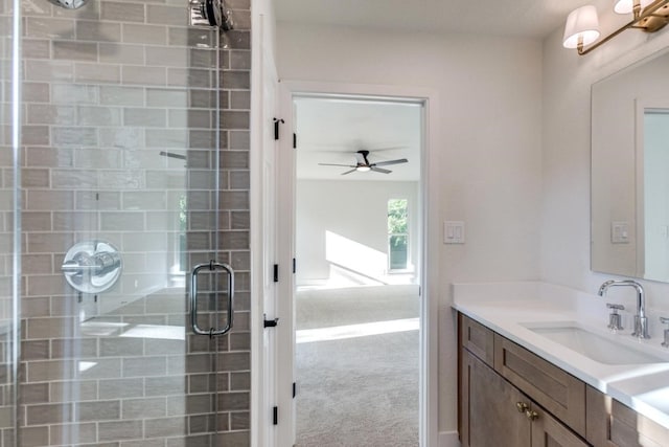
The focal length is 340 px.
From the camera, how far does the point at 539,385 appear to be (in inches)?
50.7

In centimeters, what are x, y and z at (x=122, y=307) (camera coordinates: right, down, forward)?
(-82, 33, 132)

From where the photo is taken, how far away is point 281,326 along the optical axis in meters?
1.91

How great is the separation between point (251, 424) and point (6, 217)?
3.82 ft

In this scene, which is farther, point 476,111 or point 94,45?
point 476,111

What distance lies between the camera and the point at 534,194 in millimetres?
2072

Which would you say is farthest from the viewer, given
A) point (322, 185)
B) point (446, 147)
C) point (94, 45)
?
point (322, 185)

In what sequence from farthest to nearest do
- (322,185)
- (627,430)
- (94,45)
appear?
(322,185) > (94,45) > (627,430)

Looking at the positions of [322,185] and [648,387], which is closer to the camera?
[648,387]

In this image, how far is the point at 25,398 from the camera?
4.06 feet

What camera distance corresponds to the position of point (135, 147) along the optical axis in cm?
130

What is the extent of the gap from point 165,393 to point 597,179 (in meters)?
2.17

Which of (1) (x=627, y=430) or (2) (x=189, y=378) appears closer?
(1) (x=627, y=430)

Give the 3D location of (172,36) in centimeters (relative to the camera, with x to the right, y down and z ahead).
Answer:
(-59, -69, 125)

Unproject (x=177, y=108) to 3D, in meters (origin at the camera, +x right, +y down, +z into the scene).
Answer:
(-0.59, -0.43, 1.28)

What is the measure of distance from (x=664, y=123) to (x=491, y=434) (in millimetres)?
1534

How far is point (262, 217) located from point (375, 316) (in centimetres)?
402

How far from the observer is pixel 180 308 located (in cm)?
128

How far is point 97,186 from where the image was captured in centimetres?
129

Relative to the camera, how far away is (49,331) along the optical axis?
1.25 m

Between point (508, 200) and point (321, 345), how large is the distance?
2.52 meters

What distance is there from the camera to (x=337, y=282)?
7.92 meters

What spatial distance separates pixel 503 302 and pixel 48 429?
219 cm
